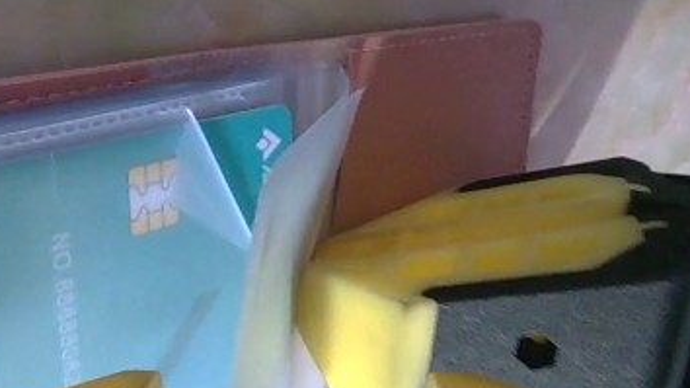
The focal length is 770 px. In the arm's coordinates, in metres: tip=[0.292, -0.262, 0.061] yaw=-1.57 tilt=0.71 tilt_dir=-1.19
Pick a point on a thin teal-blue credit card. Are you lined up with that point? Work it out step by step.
Thin teal-blue credit card: at (71, 299)
Spot straight below the gripper: (163, 267)
Offset right in the picture ≈ -0.015 m
Offset up in the picture ≈ -0.001 m
Picture right, in the arm's axes = (cos(yaw), sin(yaw)) = (cos(-1.57), sin(-1.57)) = (0.001, -1.000)
Picture up, in the arm's axes = (-sin(yaw), cos(yaw)) = (1.000, 0.001)
Move = offset right * picture right + offset up * picture up = -0.015 * (0.001, -1.000) + (-0.001) * (1.000, 0.001) = (-0.001, 0.015) m
Goal = tip + move = (0.292, -0.262) + (-0.001, 0.015) = (0.291, -0.247) m
Distance to move = sqrt((-0.001)^2 + 0.015^2) = 0.015 m
Lined up (within 0.02 m)? 0.015 < 0.02, so yes
